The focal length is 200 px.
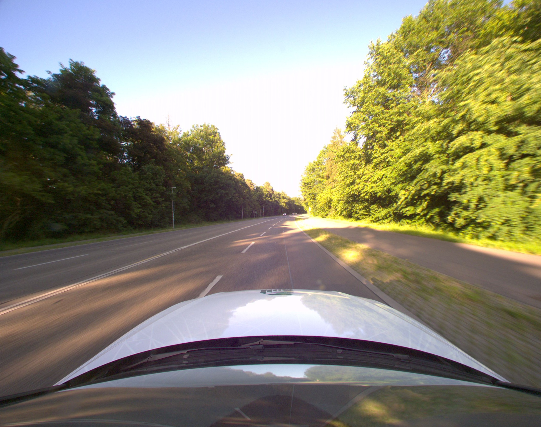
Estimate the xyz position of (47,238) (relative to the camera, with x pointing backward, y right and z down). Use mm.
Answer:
(-14020, -15703, 1816)

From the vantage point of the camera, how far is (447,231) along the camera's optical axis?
35.2 feet

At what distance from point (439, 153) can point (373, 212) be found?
9151mm

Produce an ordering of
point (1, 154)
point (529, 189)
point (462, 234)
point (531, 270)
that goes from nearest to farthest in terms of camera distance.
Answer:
point (531, 270)
point (529, 189)
point (462, 234)
point (1, 154)

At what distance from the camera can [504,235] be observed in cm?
777

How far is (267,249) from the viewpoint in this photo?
8551 millimetres

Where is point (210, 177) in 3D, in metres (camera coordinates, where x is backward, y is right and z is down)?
(-35.73, -11.26, -6.13)

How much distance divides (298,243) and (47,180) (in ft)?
53.2

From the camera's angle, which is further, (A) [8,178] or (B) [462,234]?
(A) [8,178]

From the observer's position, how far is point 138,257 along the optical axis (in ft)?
24.3

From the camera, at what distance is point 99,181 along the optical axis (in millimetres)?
16763

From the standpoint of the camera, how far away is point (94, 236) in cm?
1637

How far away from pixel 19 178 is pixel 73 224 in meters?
4.21

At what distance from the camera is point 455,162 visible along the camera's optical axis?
8.47 metres

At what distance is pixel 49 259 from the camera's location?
24.4 ft

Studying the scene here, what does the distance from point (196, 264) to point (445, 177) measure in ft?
37.5

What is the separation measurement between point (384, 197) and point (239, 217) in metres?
50.2

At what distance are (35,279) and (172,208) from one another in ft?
89.5

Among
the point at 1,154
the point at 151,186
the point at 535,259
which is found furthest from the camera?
the point at 151,186

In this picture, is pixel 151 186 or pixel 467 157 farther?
pixel 151 186

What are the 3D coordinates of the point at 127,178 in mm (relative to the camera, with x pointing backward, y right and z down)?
(-20616, -14914, -3432)

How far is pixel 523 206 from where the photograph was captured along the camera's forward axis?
7306 millimetres

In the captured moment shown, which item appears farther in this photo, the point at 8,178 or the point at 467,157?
the point at 8,178
